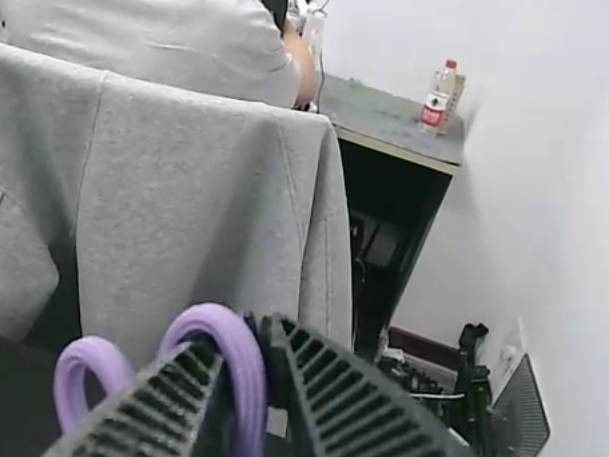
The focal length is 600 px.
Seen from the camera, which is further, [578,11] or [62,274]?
[578,11]

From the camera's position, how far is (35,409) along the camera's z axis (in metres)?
0.511

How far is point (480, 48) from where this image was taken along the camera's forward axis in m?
1.854

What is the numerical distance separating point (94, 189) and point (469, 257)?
4.734 ft

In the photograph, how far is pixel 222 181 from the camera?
681 millimetres

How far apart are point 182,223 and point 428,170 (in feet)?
4.313

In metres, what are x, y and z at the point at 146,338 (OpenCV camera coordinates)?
(-0.193, 0.134, 0.737)

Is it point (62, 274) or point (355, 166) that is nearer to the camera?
point (62, 274)

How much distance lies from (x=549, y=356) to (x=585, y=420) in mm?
245

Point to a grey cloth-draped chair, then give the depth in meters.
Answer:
[122,199], 0.666 meters

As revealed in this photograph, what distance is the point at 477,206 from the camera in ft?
5.992

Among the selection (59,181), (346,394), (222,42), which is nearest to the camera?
(346,394)

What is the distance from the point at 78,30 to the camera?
2.556 feet

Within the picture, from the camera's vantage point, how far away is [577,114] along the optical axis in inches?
60.51

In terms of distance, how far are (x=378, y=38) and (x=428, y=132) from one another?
0.372 m

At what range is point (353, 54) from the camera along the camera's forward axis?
1953mm

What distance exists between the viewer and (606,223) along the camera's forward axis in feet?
4.134

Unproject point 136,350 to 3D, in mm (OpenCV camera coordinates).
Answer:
(-205, 149, 740)
